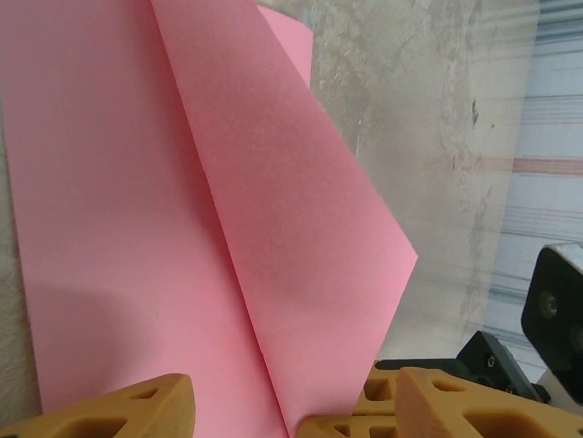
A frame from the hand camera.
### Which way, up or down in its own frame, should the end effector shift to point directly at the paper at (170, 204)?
up

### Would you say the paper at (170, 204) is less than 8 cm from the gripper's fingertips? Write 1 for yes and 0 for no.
1

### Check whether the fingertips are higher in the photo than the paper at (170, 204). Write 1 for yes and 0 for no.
0

